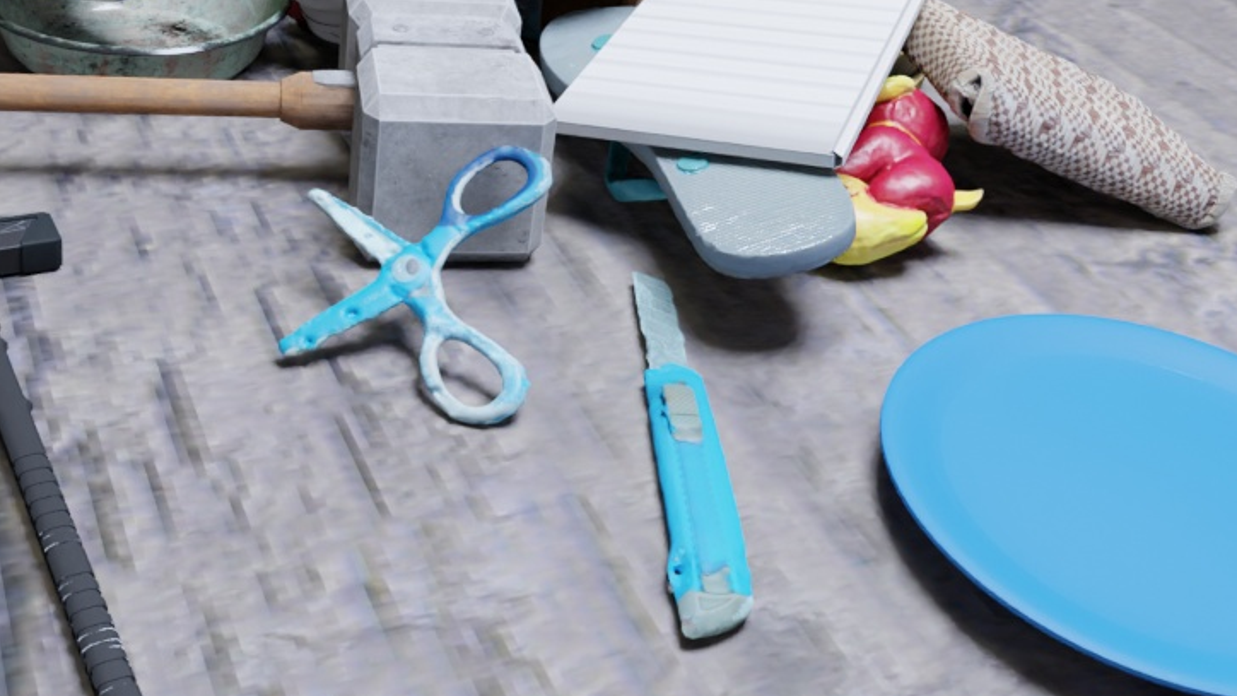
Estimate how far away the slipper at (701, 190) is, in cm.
76.6
